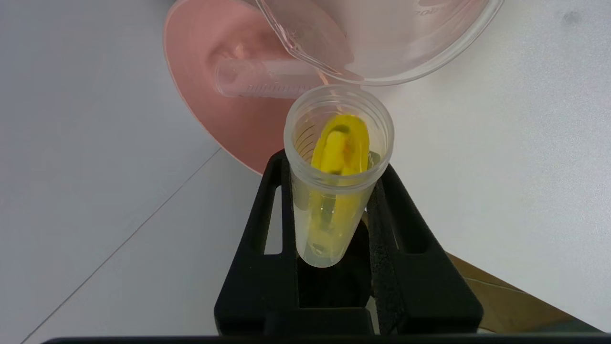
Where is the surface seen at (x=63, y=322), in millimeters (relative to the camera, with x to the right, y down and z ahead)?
(-242, 155, 310)

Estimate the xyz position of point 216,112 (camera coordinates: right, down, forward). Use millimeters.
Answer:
(-75, -50, 268)

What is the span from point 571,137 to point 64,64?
1.138 feet

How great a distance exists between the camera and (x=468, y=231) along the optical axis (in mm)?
295

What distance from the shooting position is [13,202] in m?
0.235

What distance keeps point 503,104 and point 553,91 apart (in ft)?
0.084

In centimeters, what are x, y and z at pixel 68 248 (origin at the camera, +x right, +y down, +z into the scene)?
(-22.1, 7.5, 28.9)

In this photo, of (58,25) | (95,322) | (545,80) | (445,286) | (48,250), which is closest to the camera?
(445,286)

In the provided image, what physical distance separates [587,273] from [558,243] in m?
0.039

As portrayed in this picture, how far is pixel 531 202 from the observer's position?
233 millimetres

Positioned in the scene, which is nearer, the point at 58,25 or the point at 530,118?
the point at 530,118

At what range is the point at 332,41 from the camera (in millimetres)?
194

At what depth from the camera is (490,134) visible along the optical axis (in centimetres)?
21.2

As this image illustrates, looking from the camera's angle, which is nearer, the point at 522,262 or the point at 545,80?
the point at 545,80

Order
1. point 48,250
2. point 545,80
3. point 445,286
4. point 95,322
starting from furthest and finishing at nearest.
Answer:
point 95,322
point 48,250
point 545,80
point 445,286

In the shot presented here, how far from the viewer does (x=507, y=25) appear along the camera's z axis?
0.163 meters

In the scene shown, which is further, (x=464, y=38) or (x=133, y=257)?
(x=133, y=257)

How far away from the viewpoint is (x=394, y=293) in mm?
73

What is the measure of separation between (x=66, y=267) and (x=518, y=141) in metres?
0.400

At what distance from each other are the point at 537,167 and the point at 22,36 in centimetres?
35.5

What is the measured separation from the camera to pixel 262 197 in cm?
10.3

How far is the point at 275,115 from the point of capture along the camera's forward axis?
28.0 cm

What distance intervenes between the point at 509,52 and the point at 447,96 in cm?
4.5
